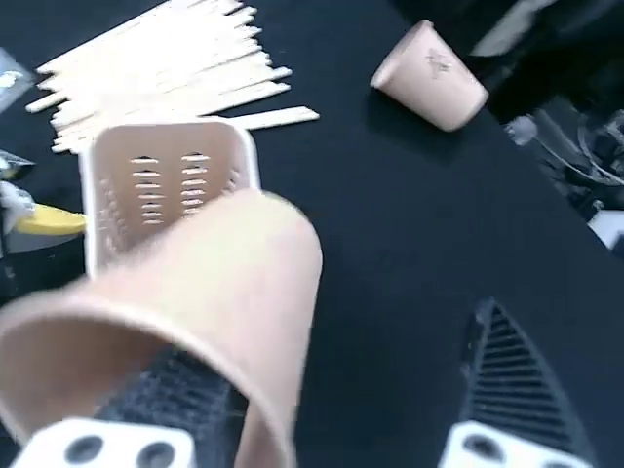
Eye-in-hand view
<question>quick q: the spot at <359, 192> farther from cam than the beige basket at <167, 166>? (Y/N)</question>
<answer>Y</answer>
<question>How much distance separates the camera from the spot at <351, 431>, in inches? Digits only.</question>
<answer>13.2</answer>
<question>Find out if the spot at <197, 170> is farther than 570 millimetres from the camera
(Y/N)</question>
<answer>N</answer>
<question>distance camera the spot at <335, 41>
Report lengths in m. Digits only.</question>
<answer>0.397</answer>
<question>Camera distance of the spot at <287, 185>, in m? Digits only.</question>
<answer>0.358</answer>
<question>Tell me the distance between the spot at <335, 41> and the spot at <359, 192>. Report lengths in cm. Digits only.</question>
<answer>14.1</answer>
